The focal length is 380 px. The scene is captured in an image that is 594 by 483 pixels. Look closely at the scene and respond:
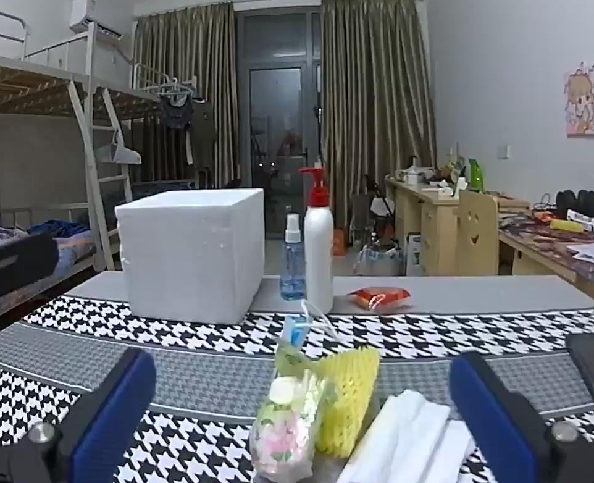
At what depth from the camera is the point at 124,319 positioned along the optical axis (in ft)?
1.641

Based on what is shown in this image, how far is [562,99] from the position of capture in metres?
1.375

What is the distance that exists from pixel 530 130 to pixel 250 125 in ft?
9.962

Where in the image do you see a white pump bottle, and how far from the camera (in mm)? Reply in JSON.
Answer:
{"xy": [318, 246], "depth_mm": 491}

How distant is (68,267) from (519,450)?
206.5 cm

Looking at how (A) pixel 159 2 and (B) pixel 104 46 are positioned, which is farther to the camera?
(A) pixel 159 2

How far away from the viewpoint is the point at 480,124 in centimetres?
246.6

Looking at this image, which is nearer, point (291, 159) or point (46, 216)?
point (46, 216)

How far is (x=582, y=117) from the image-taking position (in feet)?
4.025

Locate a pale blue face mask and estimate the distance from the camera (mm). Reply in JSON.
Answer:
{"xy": [297, 330], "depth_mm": 294}

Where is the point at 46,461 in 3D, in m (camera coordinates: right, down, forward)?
(-0.053, 0.046, 0.057)

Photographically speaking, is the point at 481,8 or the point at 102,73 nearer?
the point at 481,8

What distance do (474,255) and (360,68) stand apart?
120.53 inches

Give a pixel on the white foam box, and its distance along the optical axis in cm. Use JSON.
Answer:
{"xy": [193, 251], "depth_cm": 46.9}

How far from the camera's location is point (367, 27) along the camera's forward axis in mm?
3562

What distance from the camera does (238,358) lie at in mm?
406

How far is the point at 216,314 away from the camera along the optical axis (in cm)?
48.7

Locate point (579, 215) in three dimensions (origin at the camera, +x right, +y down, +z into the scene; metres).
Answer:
(0.986, -0.094, 1.054)

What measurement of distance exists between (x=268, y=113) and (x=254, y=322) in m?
3.878

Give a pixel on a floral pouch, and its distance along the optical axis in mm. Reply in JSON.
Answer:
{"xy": [285, 433], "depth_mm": 210}

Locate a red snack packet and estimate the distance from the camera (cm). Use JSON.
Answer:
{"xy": [377, 298], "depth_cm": 51.8}

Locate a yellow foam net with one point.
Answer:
(351,400)

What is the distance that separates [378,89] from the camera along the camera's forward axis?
369.1cm
